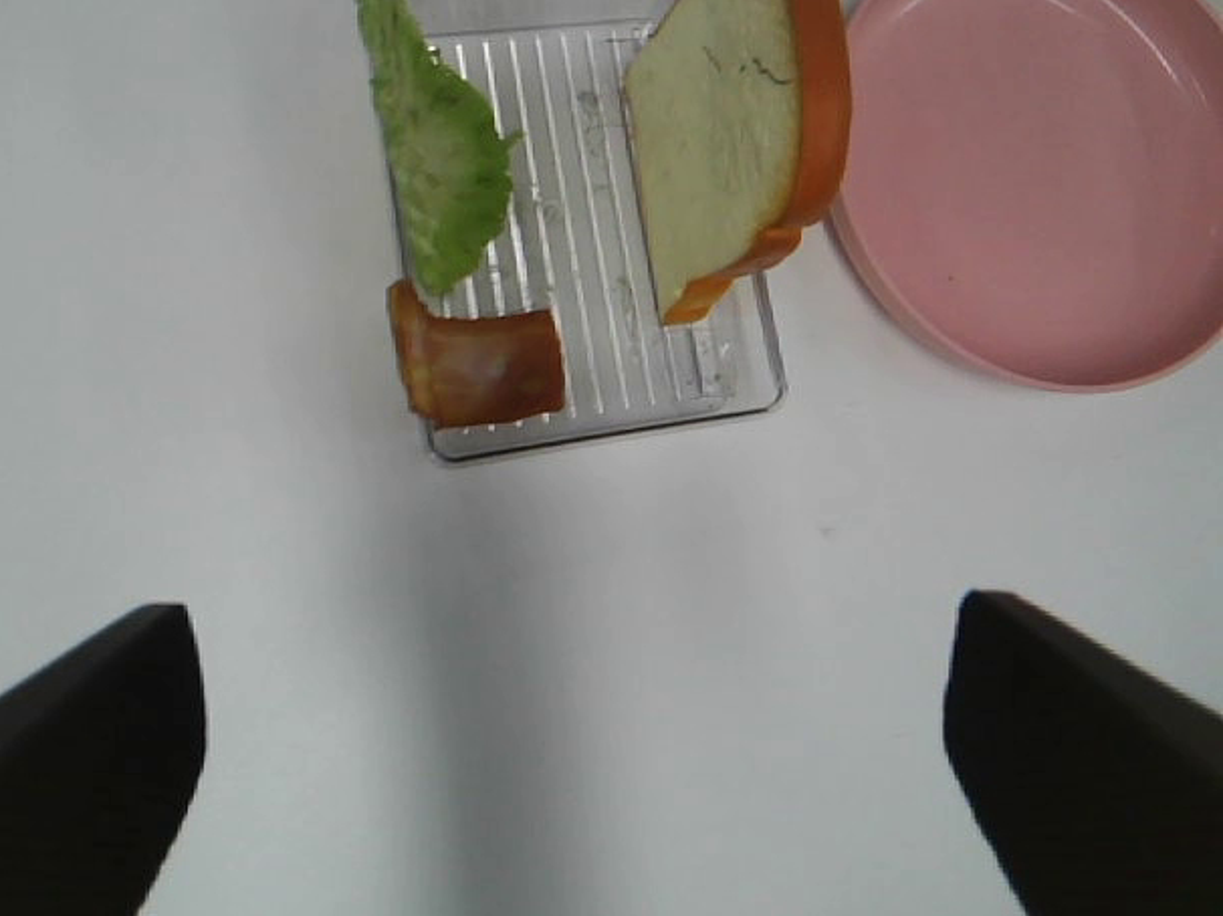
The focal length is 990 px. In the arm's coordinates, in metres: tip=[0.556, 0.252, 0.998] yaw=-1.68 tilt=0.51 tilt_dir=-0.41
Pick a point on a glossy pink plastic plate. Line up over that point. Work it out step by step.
Glossy pink plastic plate: pixel (1028, 212)
Going straight down, the gripper lands at: (442, 569)
Offset right in the picture ≈ 0.254 m
Offset up in the picture ≈ 0.158 m
Picture right, in the arm's axes = (cos(yaw), sin(yaw)) = (cos(-1.68), sin(-1.68)) = (-0.109, -0.994)
Picture up, in the arm's axes = (-sin(yaw), cos(yaw)) = (0.994, -0.109)
Move = offset right × picture right + offset up × picture up = 0.254 × (-0.109, -0.994) + 0.158 × (0.994, -0.109) = (0.129, -0.270) m
Goal = tip + move = (0.556, 0.252) + (0.129, -0.270) = (0.685, -0.018) m
Length of the move = √(0.129² + (-0.270)²) = 0.299 m
Lined up before moving (within 0.02 m)? 0.299 ≥ 0.02, so no
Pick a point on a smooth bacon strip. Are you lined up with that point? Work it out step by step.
Smooth bacon strip: pixel (471, 370)
Going straight down, the gripper lands at: (442, 569)
Offset right in the picture ≈ 0.009 m
Offset up in the picture ≈ 0.077 m
Picture right, in the arm's axes = (cos(yaw), sin(yaw)) = (cos(-1.68), sin(-1.68)) = (-0.109, -0.994)
Picture up, in the arm's axes = (-sin(yaw), cos(yaw)) = (0.994, -0.109)
Move = offset right × picture right + offset up × picture up = 0.009 × (-0.109, -0.994) + 0.077 × (0.994, -0.109) = (0.076, -0.017) m
Goal = tip + move = (0.556, 0.252) + (0.076, -0.017) = (0.632, 0.235) m
Length of the move = √(0.076² + (-0.017)²) = 0.078 m
Lined up (within 0.02 m)? 0.078 ≥ 0.02, so no
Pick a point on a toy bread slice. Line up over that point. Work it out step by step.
Toy bread slice: pixel (741, 77)
Going straight down, the gripper lands at: (442, 569)
Offset right in the picture ≈ 0.085 m
Offset up in the picture ≈ 0.160 m
Picture right, in the arm's axes = (cos(yaw), sin(yaw)) = (cos(-1.68), sin(-1.68)) = (-0.109, -0.994)
Picture up, in the arm's axes = (-sin(yaw), cos(yaw)) = (0.994, -0.109)
Move = offset right × picture right + offset up × picture up = 0.085 × (-0.109, -0.994) + 0.160 × (0.994, -0.109) = (0.150, -0.102) m
Goal = tip + move = (0.556, 0.252) + (0.150, -0.102) = (0.706, 0.150) m
Length of the move = √(0.150² + (-0.102)²) = 0.181 m
Lined up before moving (within 0.02 m)? 0.181 ≥ 0.02, so no
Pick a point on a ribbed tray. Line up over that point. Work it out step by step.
Ribbed tray: pixel (566, 257)
Going straight down, the gripper lands at: (442, 569)
Offset right in the picture ≈ 0.047 m
Offset up in the picture ≈ 0.127 m
Picture right, in the arm's axes = (cos(yaw), sin(yaw)) = (cos(-1.68), sin(-1.68)) = (-0.109, -0.994)
Picture up, in the arm's axes = (-sin(yaw), cos(yaw)) = (0.994, -0.109)
Move = offset right × picture right + offset up × picture up = 0.047 × (-0.109, -0.994) + 0.127 × (0.994, -0.109) = (0.121, -0.061) m
Goal = tip + move = (0.556, 0.252) + (0.121, -0.061) = (0.677, 0.191) m
Length of the move = √(0.121² + (-0.061)²) = 0.136 m
Lined up before moving (within 0.02 m)? 0.136 ≥ 0.02, so no
